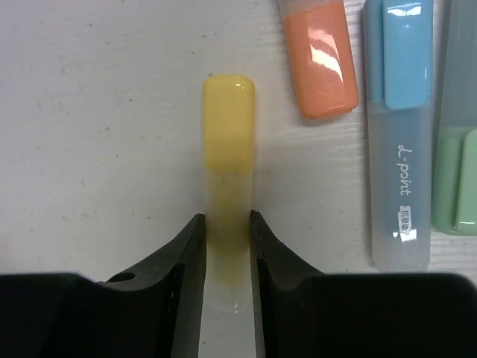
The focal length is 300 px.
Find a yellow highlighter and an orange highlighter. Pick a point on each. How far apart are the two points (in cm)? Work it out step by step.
Yellow highlighter: at (228, 127), depth ≈ 12.4 cm
Orange highlighter: at (322, 60), depth ≈ 11.2 cm
Difference in the image plane ≈ 4.3 cm
Depth difference = 12.4 - 11.2 = 1.2 cm
Total distance = √(difference in the image plane² + depth difference²) = √(4.3² + 1.2²) = 4.5 cm
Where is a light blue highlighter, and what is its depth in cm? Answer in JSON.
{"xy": [399, 149], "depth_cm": 11.7}
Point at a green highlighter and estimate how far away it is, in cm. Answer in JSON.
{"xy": [456, 179], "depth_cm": 11.4}
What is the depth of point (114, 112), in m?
0.155
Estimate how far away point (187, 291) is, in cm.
8.5
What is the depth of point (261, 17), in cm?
12.9
